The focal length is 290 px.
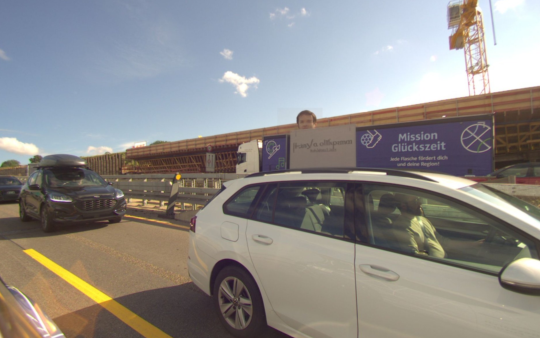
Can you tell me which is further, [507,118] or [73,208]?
[507,118]

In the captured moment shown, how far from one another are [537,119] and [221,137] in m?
26.2

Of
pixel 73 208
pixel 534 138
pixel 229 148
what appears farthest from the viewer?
pixel 229 148

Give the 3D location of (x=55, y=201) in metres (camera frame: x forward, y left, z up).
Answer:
(7.00, 5.30, -0.77)

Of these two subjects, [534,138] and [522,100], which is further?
[534,138]

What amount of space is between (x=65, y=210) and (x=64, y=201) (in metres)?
0.23

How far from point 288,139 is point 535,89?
14.4m

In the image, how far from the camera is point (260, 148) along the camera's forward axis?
21675mm

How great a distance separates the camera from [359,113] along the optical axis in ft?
75.3

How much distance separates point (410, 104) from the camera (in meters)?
20.7

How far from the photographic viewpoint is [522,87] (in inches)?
672

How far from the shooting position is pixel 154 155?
41.2 meters

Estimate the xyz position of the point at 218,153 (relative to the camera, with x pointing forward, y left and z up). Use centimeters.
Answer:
(3675, 655, 189)

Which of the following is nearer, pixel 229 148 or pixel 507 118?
pixel 507 118

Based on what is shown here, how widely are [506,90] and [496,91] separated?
0.42 m

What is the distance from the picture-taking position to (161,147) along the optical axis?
40.1 metres

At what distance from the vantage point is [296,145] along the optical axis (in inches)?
774

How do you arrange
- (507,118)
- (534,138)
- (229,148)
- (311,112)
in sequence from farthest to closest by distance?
1. (229,148)
2. (311,112)
3. (534,138)
4. (507,118)

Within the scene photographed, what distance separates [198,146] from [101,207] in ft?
92.1

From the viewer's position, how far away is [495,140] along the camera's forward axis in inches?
519

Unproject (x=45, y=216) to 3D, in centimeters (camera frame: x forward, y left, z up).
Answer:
(713, 564, -115)

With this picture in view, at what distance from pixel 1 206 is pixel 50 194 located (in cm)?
1077

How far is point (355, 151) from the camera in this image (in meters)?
17.1
